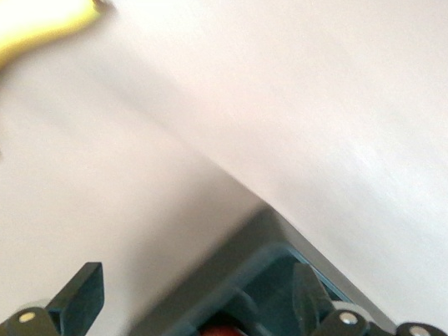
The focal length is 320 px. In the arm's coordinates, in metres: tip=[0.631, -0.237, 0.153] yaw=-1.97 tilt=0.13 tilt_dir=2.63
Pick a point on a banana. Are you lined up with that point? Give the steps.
Banana: pixel (22, 13)
Going straight down, the gripper lands at: (210, 188)
Gap right in the image ≈ -0.144 m
Gap up in the image ≈ 0.155 m
Image right, in the arm's axes = (cos(yaw), sin(yaw)) = (cos(-1.97), sin(-1.97)) = (-0.389, -0.921)
Image up, in the arm's axes = (-sin(yaw), cos(yaw)) = (0.921, -0.389)
Move = gap right × image right + gap up × image up = -0.144 × (-0.389, -0.921) + 0.155 × (0.921, -0.389) = (0.199, 0.072) m
New position = tip + move = (0.631, -0.237) + (0.199, 0.072) = (0.830, -0.165) m
Distance to move = √(0.199² + 0.072²) = 0.212 m
Lined up (within 0.02 m)? 0.212 ≥ 0.02, so no
